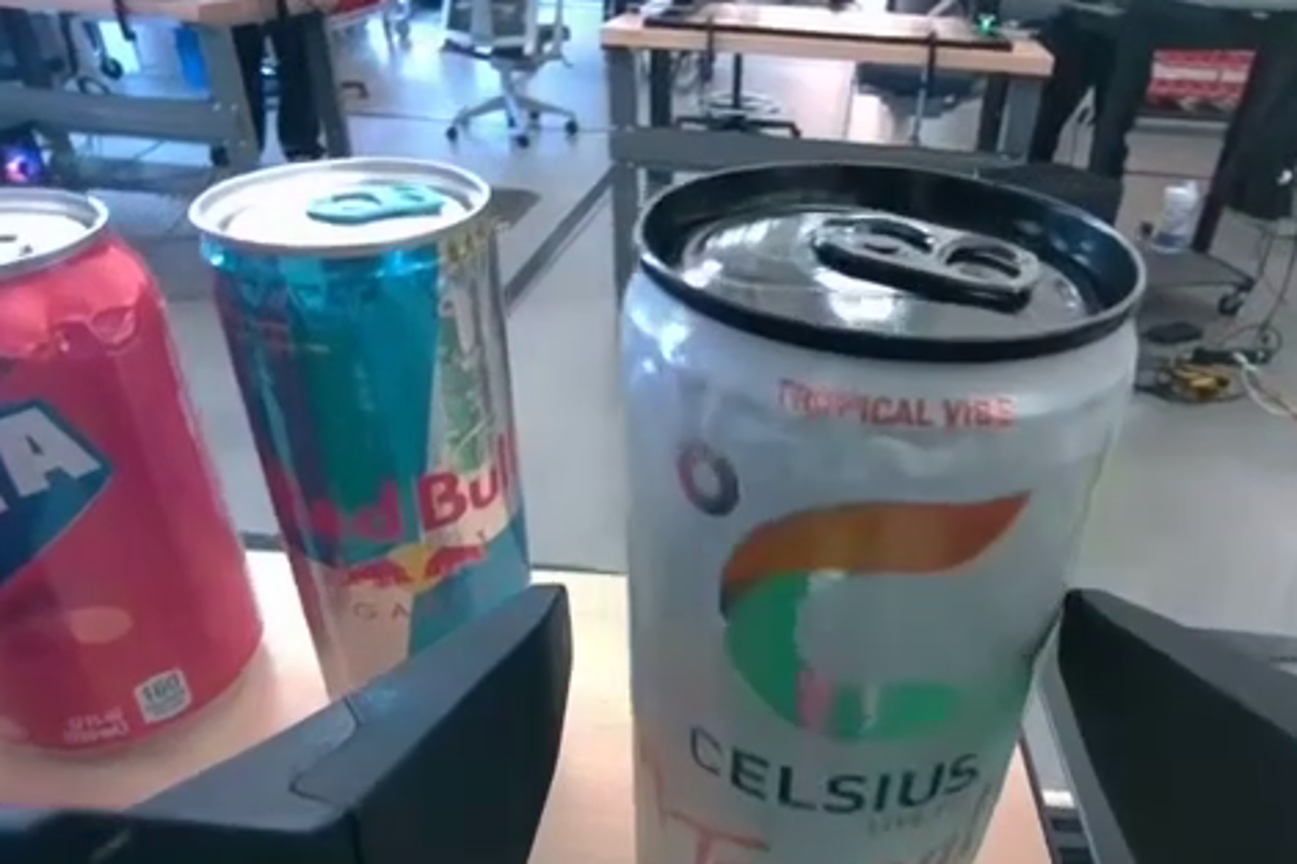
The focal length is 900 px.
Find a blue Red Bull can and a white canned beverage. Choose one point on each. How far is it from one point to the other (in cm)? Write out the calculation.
Blue Red Bull can: at (346, 241), depth ≈ 15.1 cm
White canned beverage: at (878, 335), depth ≈ 7.7 cm
Gap in the image plane ≈ 8.3 cm
Depth gap = 15.1 − 7.7 = 7.4 cm
Straight-line distance = √(gap in the image plane² + depth gap²) = √(8.3² + 7.4²) = 11.1 cm
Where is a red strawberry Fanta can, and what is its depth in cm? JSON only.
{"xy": [26, 456], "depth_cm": 17.2}
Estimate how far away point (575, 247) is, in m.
3.14
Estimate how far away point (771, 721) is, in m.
0.10
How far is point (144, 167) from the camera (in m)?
3.23
